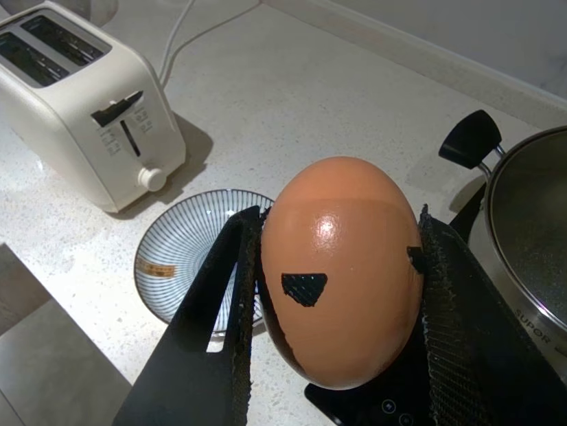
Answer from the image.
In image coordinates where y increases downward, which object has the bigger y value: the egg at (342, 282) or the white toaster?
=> The egg
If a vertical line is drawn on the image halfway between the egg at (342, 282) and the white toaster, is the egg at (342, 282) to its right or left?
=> Right
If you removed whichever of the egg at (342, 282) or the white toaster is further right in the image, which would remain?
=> The white toaster
